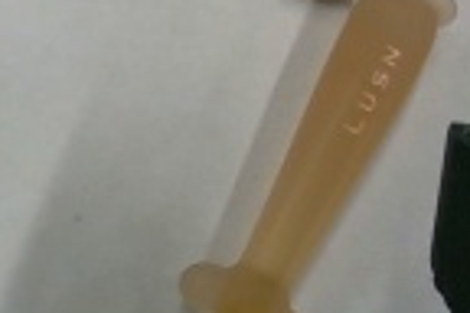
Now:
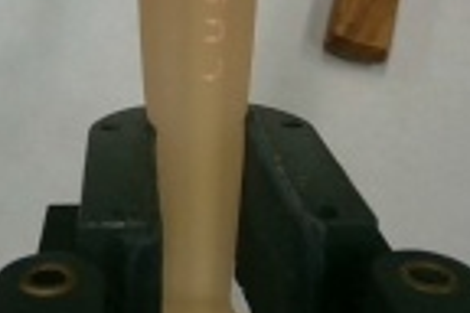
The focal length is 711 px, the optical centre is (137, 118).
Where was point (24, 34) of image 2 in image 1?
out of view
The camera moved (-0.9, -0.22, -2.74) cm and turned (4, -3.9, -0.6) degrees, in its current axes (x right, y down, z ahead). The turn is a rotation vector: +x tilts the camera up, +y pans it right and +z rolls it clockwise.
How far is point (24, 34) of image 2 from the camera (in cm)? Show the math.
In image 1: out of view, so can't triangulate
Depth by eye ≈ 18.8 cm
